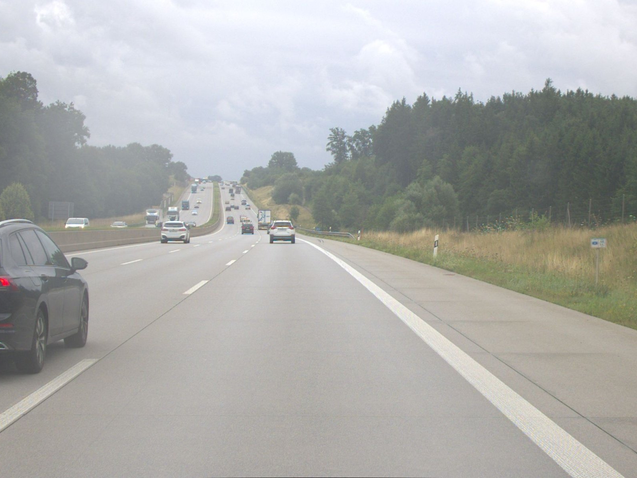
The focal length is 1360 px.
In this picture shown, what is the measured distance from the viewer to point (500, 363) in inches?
568

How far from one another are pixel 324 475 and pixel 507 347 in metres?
8.38

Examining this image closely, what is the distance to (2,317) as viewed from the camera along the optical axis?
11006 millimetres

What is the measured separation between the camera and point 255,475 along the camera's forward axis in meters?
8.10

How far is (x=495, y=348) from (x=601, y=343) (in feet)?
5.09

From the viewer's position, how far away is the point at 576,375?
13.4 metres

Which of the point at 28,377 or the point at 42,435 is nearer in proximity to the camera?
the point at 42,435

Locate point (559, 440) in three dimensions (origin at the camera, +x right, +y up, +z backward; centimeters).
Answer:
(168, -139, -952)

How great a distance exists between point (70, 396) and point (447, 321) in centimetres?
949

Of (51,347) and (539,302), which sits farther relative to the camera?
(539,302)

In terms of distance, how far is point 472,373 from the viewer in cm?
1353

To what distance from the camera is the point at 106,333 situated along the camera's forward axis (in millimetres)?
17872

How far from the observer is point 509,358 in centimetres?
1501

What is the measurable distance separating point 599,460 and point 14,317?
503 cm

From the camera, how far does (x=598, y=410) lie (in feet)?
36.4

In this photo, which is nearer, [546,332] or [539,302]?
[546,332]

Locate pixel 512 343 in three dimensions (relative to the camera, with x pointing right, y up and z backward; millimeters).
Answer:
(2397, -1278, -16893)

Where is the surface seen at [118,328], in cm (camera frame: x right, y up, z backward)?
(-272, -121, -1862)

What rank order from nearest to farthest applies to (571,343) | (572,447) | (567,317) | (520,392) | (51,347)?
(572,447) → (520,392) → (51,347) → (571,343) → (567,317)

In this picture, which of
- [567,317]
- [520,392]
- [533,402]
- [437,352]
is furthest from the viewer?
[567,317]

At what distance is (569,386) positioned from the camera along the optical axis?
494 inches

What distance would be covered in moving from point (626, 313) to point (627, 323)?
0.89 m

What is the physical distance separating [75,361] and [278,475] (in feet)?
21.6
